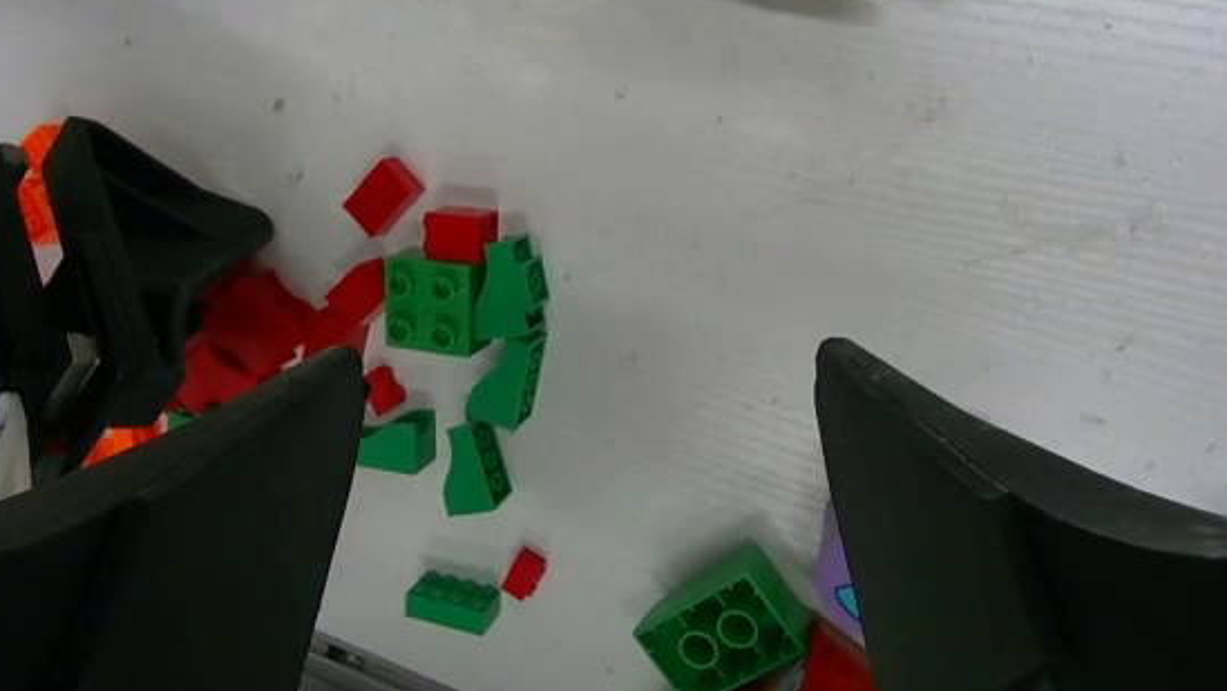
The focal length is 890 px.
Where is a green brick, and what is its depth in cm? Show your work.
Position in the image: (731, 622)
Edge pixels: (664, 676), (788, 585)
Span in pixels = √((788 - 664)² + (676 - 585)²) = 154 px
Real span ≈ 5.2 cm
Depth = focal length · real span / span in pixels = 890 · 5.2 / 154 = 30.1 cm
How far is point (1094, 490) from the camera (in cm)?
8.2
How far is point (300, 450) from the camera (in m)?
0.119
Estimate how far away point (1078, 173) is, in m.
0.246
